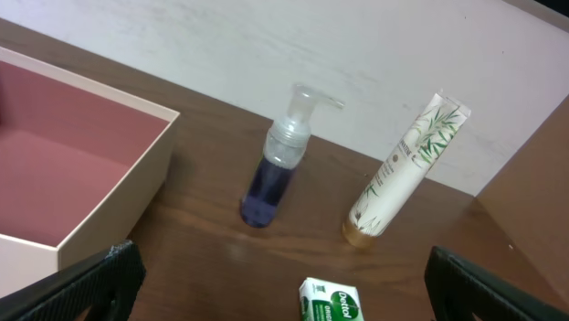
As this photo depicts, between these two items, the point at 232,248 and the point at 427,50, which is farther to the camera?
the point at 427,50

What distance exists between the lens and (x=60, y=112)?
0.309m

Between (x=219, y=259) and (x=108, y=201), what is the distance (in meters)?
0.134

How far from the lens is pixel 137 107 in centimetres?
30.4

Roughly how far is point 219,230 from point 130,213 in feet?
0.322

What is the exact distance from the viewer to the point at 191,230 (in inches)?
12.10

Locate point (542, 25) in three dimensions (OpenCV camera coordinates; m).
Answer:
(0.452, -0.237, 0.524)

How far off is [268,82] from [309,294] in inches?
16.31

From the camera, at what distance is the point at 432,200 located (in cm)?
60.8

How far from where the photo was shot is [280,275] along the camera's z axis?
1.005 feet

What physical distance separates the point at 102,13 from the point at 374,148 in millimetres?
589

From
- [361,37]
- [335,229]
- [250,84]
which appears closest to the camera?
[335,229]

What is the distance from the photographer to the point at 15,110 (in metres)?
0.311

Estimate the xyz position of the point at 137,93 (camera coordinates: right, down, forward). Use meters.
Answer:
(-0.249, -0.113, 0.494)

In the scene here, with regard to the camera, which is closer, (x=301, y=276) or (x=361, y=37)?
(x=301, y=276)

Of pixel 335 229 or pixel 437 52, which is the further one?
pixel 437 52

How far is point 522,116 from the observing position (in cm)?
60.8

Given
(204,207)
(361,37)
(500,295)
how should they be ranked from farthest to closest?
1. (361,37)
2. (204,207)
3. (500,295)

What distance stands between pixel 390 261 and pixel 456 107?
0.213 meters

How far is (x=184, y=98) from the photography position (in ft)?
1.787

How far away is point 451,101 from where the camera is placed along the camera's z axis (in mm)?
302

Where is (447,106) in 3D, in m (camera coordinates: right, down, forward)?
(0.167, -0.055, 0.305)

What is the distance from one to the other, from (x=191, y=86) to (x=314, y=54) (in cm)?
24.9
